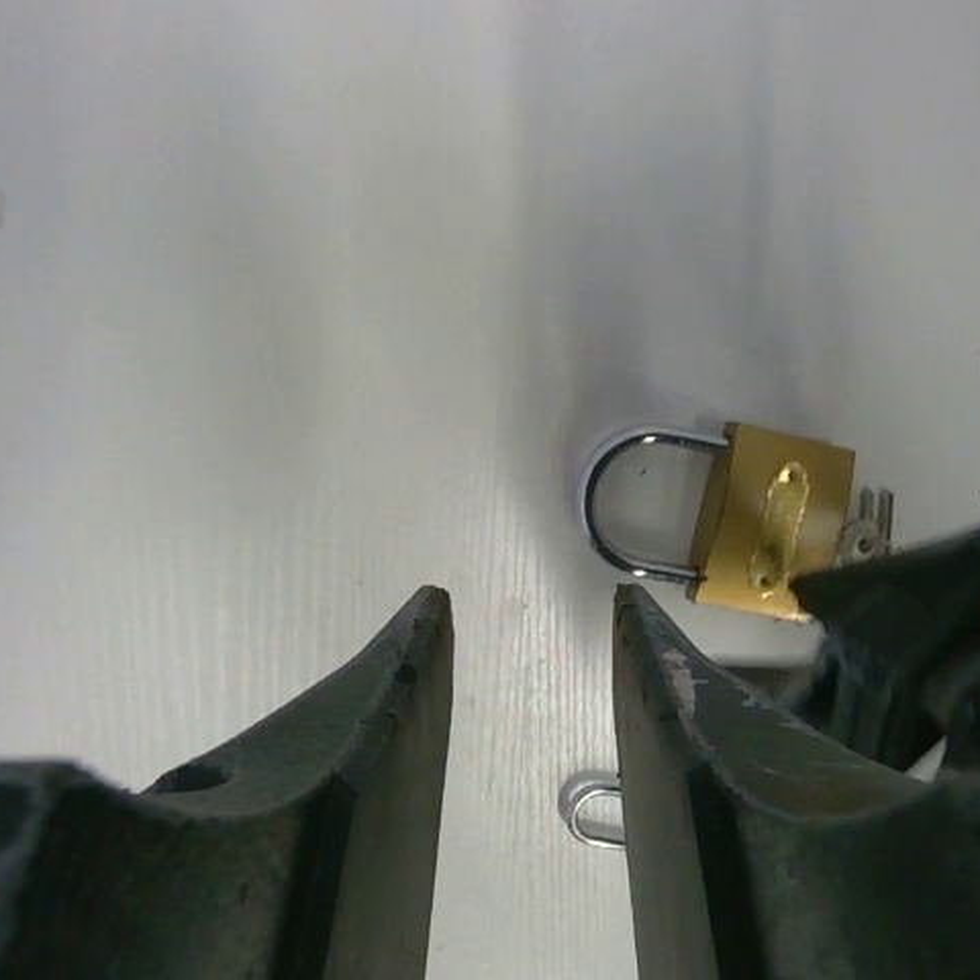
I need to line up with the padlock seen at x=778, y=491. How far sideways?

Right by 8.7 centimetres

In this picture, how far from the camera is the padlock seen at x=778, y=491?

About 31.3 centimetres

